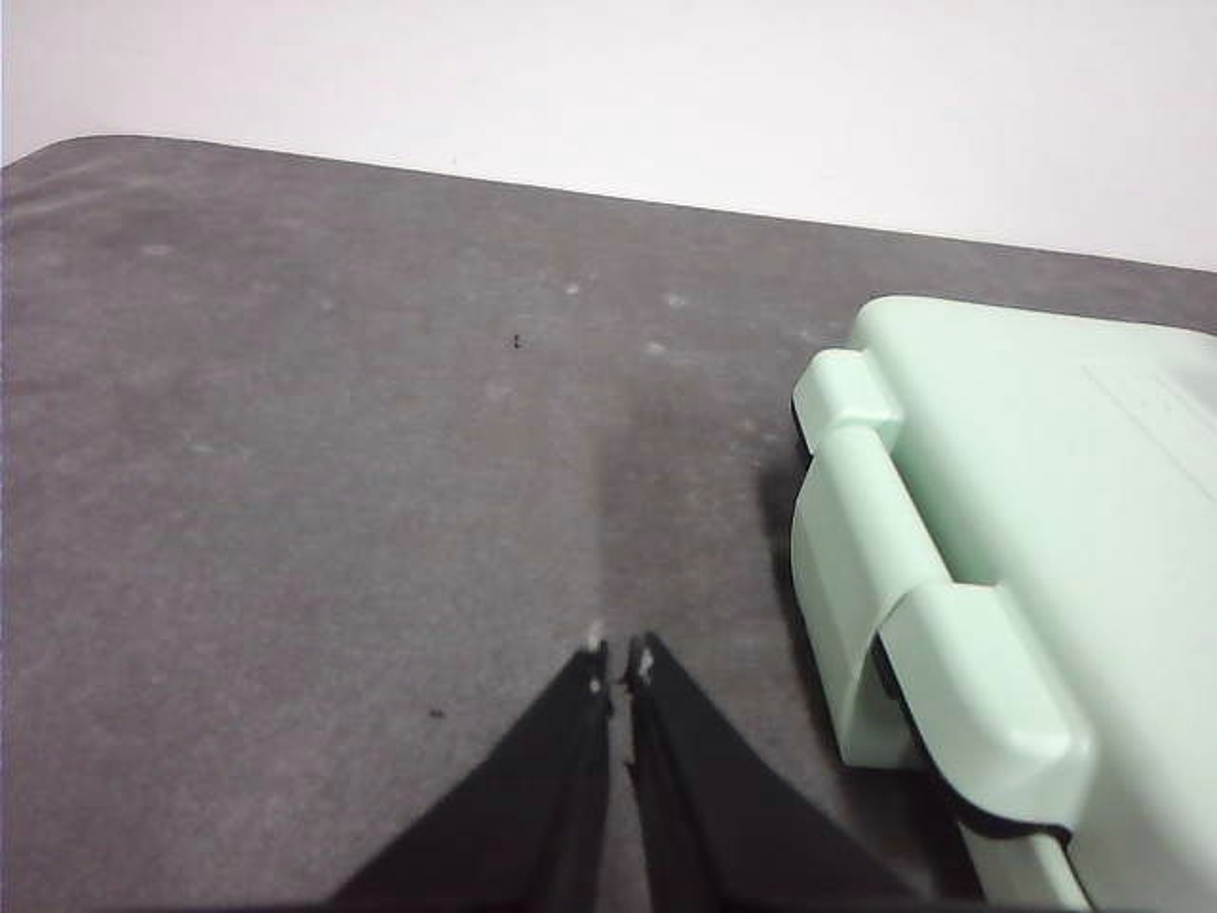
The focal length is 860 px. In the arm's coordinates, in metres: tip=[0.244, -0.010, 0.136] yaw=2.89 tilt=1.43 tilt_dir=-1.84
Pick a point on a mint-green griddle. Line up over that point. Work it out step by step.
Mint-green griddle: at (1008, 552)
Where the gripper would land: below the image
Error right in the image ≈ 0.098 m
Error up in the image ≈ 0.082 m
Image right, in the arm's axes = (cos(yaw), sin(yaw)) = (cos(2.89), sin(2.89)) = (-0.969, 0.249)
Image up, in the arm's axes = (-sin(yaw), cos(yaw)) = (-0.249, -0.969)
Move = error right * image right + error up * image up = 0.098 * (-0.969, 0.249) + 0.082 * (-0.249, -0.969) = (-0.115, -0.055) m
Target = tip + move = (0.244, -0.010) + (-0.115, -0.055) = (0.129, -0.065) m
Distance to move = sqrt((-0.115)^2 + (-0.055)^2) = 0.127 m
Lined up already (within 0.02 m)? 0.127 >= 0.02, so no
